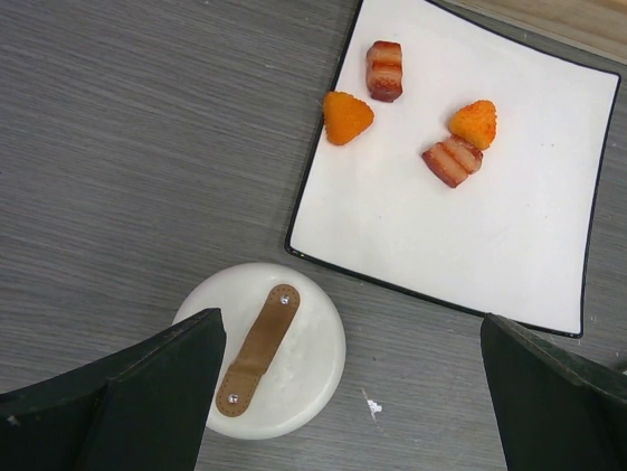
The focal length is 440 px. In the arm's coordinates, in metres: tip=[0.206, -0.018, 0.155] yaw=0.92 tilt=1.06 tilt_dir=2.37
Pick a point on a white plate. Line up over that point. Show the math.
White plate: at (497, 245)
Where the gripper would land: (310, 329)
Offset right in the picture ≈ 0.134 m
Offset up in the picture ≈ 0.062 m
Picture right, in the arm's axes = (cos(yaw), sin(yaw)) = (cos(0.92), sin(0.92)) = (0.606, 0.796)
Picture up, in the arm's axes = (-sin(yaw), cos(yaw)) = (-0.796, 0.606)
Move = offset right * picture right + offset up * picture up = 0.134 * (0.606, 0.796) + 0.062 * (-0.796, 0.606) = (0.032, 0.144) m
New position = tip + move = (0.206, -0.018) + (0.032, 0.144) = (0.238, 0.126) m
Length of the move = sqrt(0.032^2 + 0.144^2) = 0.148 m
Lined up before the move (within 0.02 m)? 0.148 >= 0.02, so no
